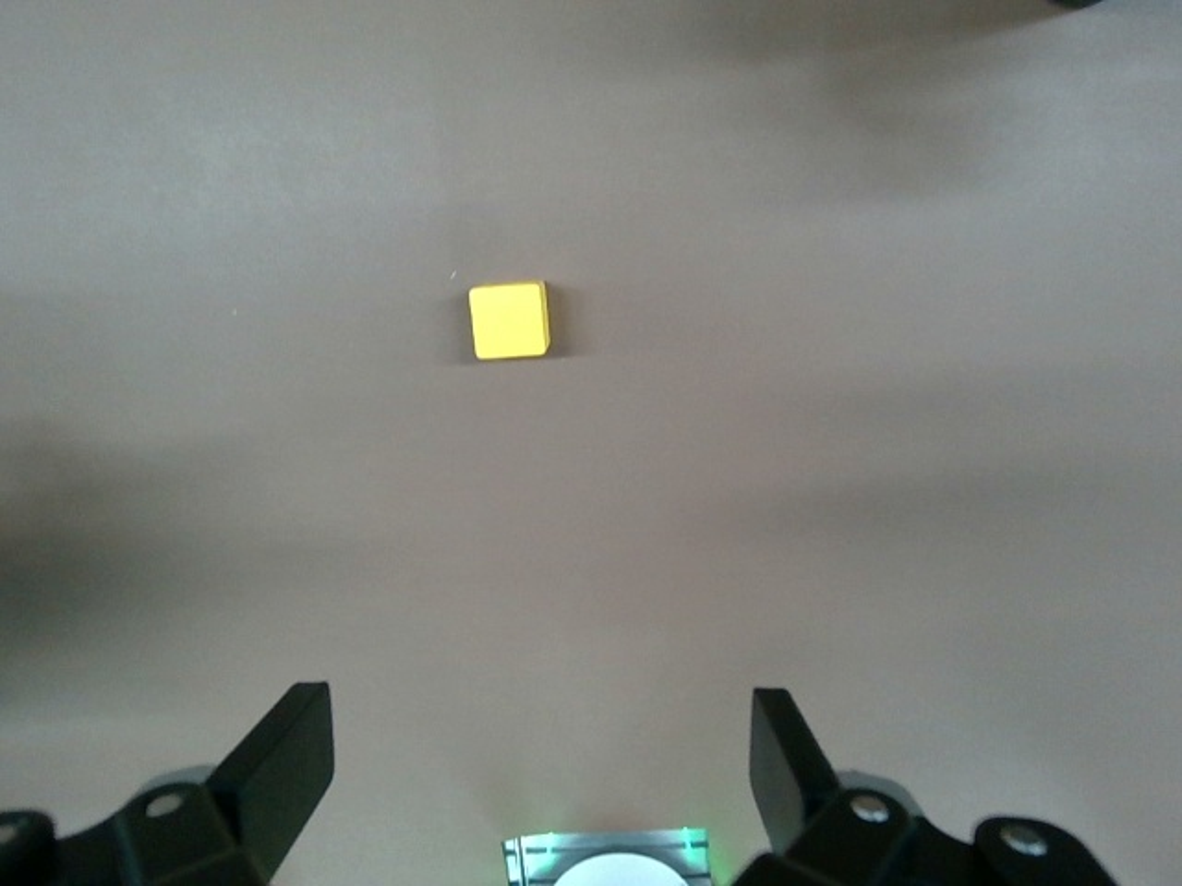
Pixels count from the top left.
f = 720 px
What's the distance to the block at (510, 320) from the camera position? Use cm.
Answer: 50.0 centimetres
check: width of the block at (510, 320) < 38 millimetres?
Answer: no
